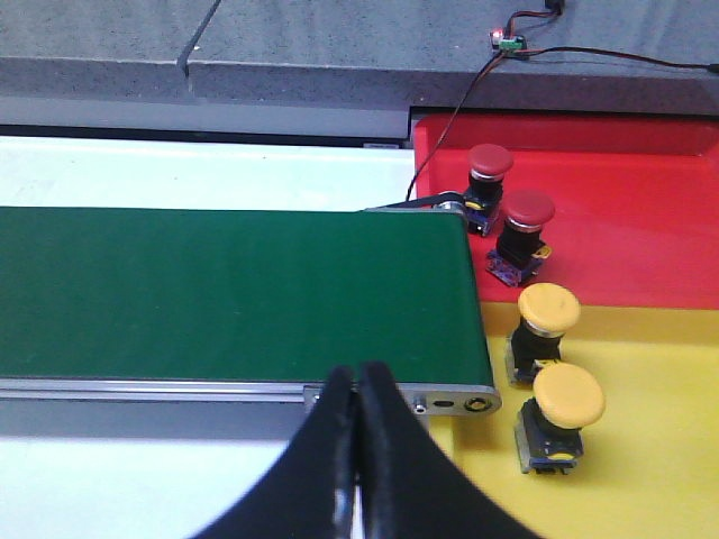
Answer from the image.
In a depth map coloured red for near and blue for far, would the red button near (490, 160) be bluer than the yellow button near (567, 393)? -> Yes.
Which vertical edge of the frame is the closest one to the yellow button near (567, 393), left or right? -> Right.
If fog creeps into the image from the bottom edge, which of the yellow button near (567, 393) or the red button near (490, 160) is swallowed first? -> The yellow button.
